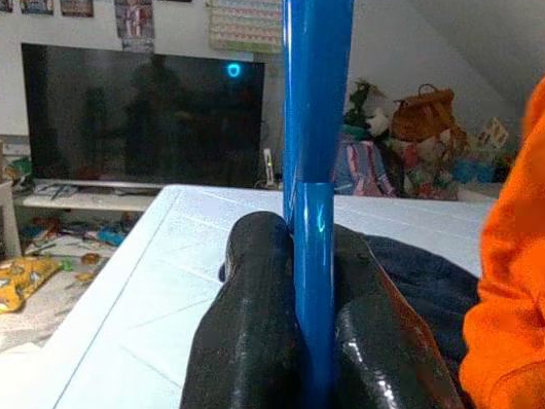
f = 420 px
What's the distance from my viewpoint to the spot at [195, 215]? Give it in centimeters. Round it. Estimated at 61 cm.
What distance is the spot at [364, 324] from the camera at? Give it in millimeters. Roughly 60 mm from the viewpoint.
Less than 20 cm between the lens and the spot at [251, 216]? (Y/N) Y
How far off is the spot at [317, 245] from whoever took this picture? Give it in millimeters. Somewhere near 66 mm.
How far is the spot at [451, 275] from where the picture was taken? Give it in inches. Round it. I'd estimate 13 in.
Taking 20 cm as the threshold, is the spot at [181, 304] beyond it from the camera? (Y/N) Y
